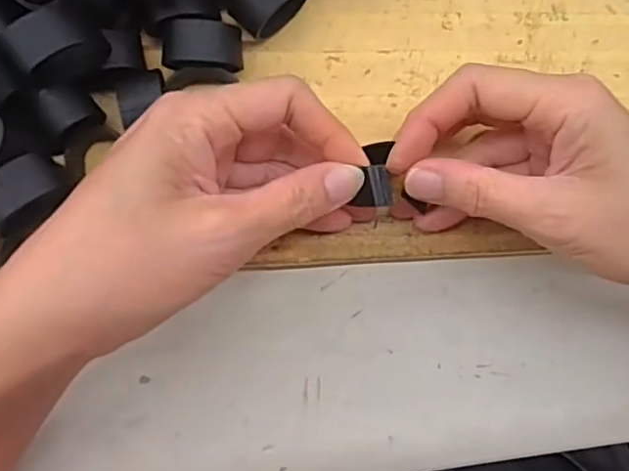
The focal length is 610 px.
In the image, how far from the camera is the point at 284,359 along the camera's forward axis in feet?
0.95

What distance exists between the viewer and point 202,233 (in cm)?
20.4

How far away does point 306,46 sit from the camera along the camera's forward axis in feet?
0.91

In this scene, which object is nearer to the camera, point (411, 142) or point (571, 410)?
point (411, 142)

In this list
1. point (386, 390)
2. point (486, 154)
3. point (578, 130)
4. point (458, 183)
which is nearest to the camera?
point (578, 130)

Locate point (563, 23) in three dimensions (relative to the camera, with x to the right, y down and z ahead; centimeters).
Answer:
(12.3, -10.4, 27.8)

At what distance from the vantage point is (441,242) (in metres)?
0.28

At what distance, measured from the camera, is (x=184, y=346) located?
0.29 metres

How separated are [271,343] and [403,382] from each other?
65 mm

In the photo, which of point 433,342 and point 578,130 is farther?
point 433,342

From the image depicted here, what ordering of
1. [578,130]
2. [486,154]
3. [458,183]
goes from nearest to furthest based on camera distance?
[578,130] → [458,183] → [486,154]

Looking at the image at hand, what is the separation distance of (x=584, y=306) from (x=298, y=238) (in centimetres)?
14.5

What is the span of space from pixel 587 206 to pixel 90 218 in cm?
16.7

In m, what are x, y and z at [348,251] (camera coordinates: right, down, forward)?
(0.017, 0.007, 0.277)

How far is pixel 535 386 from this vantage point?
29.1 centimetres

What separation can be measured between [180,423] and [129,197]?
0.13 m

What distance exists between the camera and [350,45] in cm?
27.8

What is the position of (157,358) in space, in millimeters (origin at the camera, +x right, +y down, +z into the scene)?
(-68, 54, 291)

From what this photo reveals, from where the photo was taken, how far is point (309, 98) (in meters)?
0.23

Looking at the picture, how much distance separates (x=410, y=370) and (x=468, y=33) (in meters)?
0.16

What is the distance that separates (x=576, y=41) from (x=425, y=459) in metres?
0.21

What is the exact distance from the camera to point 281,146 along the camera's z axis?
0.842 ft
